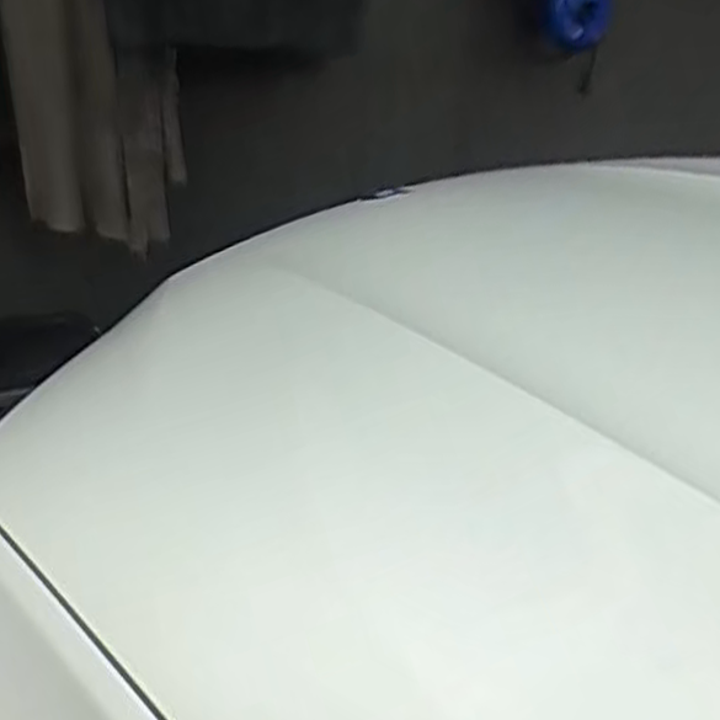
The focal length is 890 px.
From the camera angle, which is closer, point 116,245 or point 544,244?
point 544,244

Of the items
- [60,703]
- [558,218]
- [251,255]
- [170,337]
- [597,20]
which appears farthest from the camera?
[597,20]

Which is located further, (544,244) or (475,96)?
(475,96)

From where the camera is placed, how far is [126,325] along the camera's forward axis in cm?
110.0

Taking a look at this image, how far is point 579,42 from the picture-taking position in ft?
5.091

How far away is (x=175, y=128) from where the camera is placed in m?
1.329

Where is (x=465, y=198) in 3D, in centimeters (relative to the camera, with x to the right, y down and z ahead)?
(15.6, -23.9, 132.4)

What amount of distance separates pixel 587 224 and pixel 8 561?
3.205ft

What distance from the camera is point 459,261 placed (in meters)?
1.324

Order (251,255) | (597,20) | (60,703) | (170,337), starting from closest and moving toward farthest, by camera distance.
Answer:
(60,703), (170,337), (251,255), (597,20)

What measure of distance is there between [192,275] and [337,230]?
235 millimetres

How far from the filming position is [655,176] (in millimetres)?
1375

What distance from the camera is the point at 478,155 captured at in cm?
172.5

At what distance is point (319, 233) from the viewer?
126.3 centimetres

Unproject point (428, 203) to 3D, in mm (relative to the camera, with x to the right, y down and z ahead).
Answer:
(102, -232, 1320)

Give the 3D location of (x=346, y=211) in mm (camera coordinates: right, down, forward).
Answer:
(-20, -216, 1287)

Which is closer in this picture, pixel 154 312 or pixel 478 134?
pixel 154 312

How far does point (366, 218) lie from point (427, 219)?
3.73 inches

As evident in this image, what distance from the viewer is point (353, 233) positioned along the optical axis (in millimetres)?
1278

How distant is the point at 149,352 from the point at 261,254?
9.57 inches

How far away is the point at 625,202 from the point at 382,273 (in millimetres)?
384

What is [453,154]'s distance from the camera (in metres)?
1.693

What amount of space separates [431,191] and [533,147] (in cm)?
53.7
